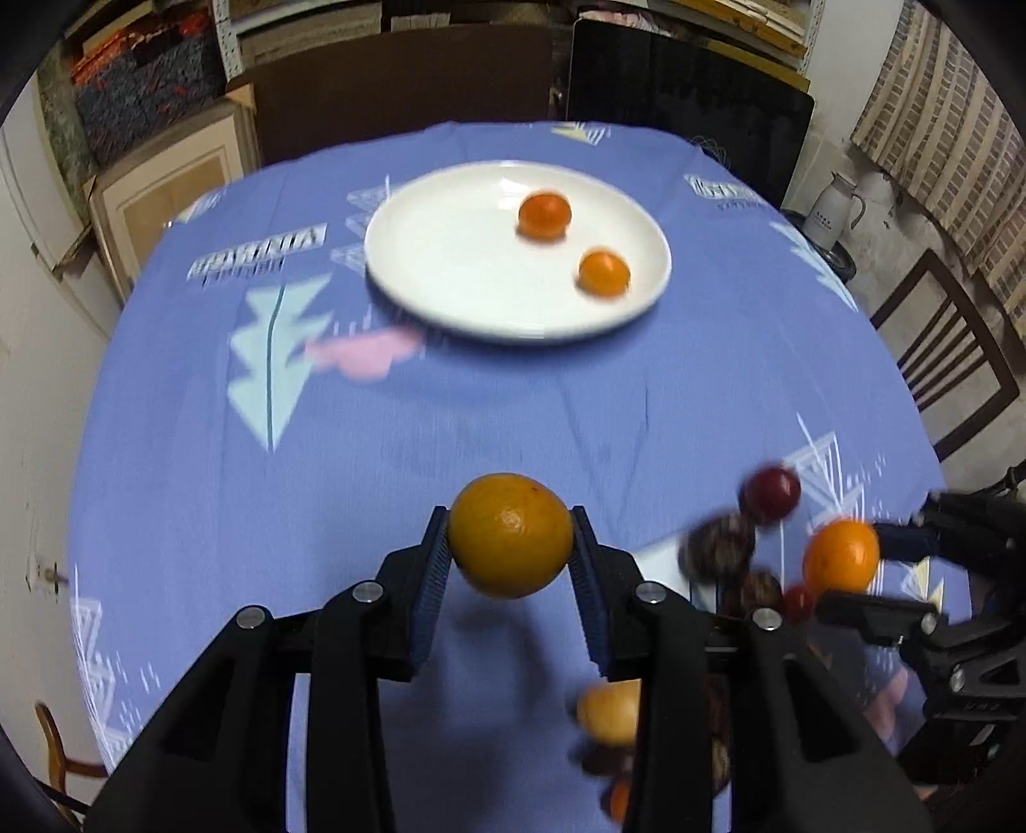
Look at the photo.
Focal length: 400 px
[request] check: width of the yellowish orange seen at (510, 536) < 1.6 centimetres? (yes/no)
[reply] no
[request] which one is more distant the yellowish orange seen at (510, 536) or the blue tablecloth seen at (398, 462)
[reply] the blue tablecloth
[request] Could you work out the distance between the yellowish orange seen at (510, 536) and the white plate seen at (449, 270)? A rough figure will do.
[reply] 26 centimetres
